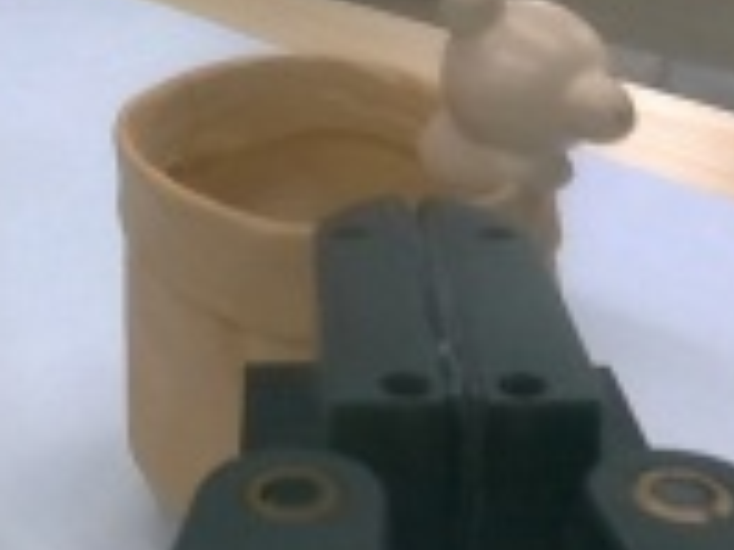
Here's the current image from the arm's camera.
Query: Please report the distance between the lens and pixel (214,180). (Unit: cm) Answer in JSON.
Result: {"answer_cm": 23.1}
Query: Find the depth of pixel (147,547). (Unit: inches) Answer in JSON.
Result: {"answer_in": 9.0}
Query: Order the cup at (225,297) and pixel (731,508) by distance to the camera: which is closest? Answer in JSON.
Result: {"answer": "pixel (731,508)"}
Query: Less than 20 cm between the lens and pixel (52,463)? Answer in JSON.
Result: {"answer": false}
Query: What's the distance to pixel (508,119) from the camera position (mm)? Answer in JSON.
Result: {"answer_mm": 185}
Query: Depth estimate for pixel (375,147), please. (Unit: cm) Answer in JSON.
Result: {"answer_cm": 23.6}
